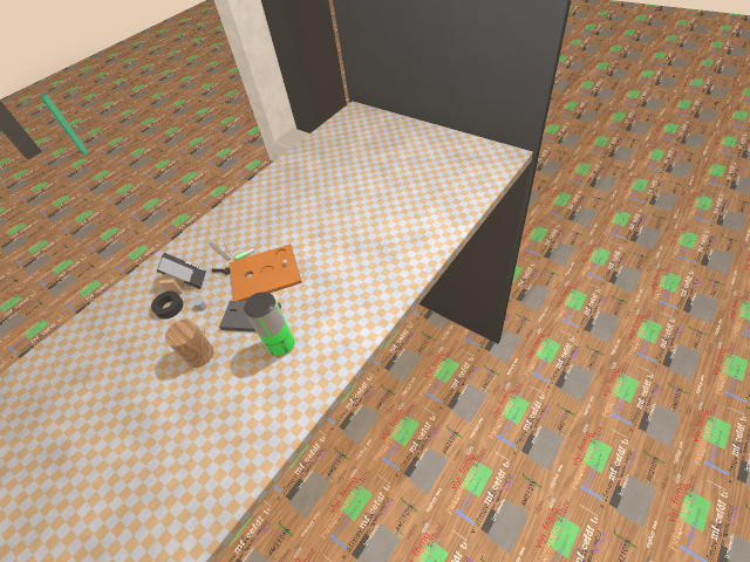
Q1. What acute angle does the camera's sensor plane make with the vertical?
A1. 50 deg

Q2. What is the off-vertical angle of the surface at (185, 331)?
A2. 90 deg

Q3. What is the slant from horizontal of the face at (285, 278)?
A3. 1 deg

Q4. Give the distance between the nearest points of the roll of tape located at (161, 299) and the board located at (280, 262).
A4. 10.7 cm

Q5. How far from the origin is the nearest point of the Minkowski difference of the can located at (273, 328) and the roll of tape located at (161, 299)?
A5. 22.0 cm

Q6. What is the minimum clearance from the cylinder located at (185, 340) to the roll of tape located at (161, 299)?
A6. 9.5 cm

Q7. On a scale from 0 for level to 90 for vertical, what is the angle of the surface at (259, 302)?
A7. 0 deg

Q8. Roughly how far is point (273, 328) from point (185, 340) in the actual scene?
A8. 15.9 cm

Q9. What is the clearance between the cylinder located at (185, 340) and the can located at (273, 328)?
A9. 10.4 cm

